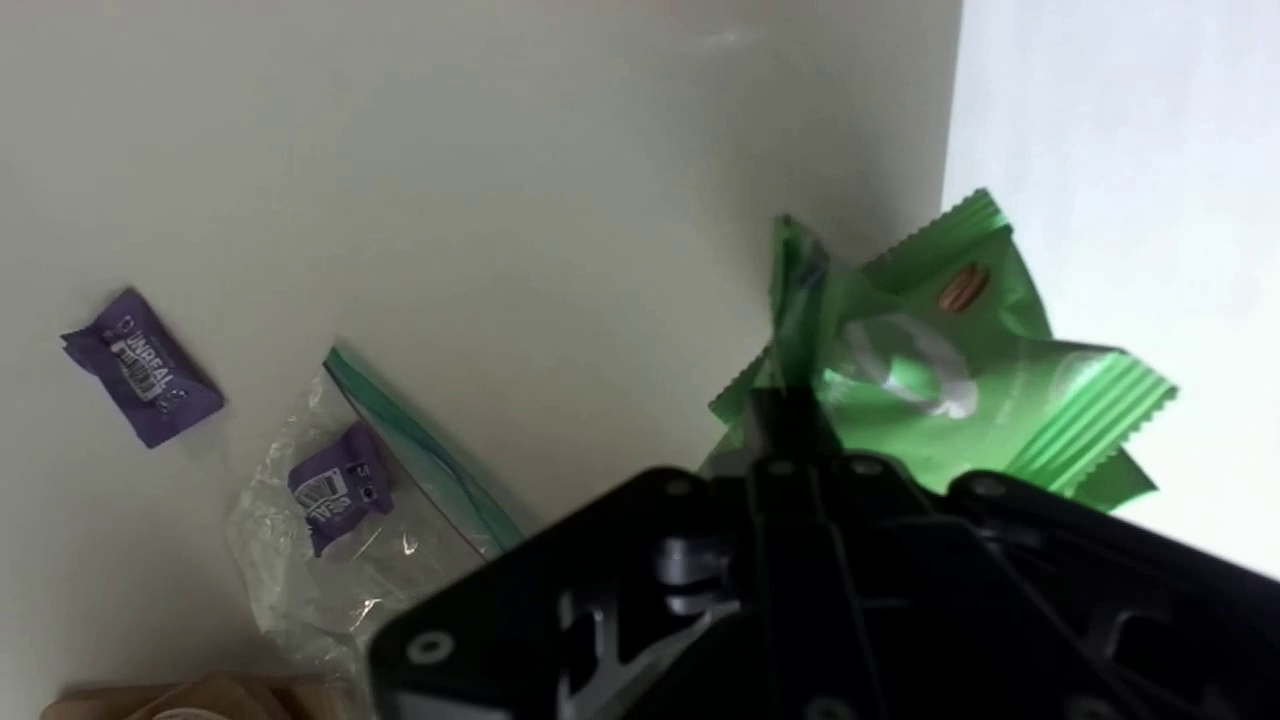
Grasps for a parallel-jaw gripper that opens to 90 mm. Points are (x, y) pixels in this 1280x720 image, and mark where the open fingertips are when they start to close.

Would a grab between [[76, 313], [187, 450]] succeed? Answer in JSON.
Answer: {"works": true}

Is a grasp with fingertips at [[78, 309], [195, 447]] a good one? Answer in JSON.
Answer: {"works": true}

